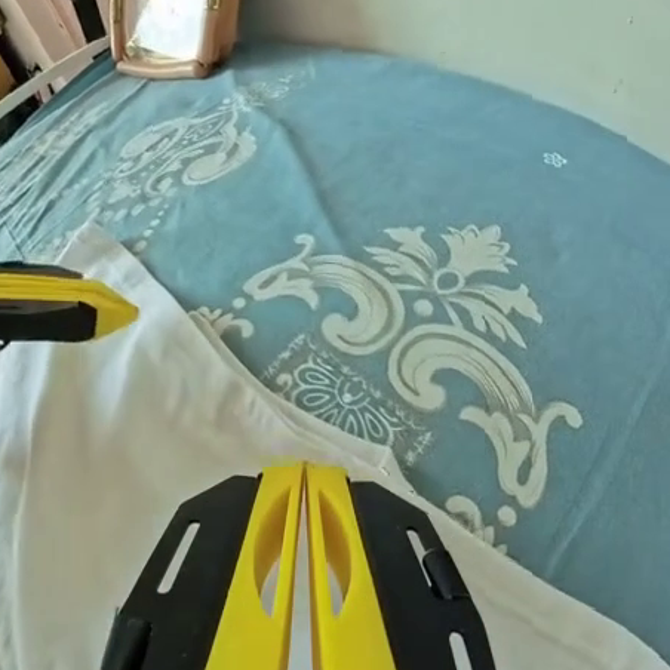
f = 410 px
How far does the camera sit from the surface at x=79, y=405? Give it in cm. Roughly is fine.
around 28 cm

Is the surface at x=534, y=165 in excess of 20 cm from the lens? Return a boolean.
true

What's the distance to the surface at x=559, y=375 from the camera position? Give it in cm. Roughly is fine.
around 25 cm

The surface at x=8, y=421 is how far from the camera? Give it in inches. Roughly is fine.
around 11 in

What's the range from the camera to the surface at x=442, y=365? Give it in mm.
around 266 mm

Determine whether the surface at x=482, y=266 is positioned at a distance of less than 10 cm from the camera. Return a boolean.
false

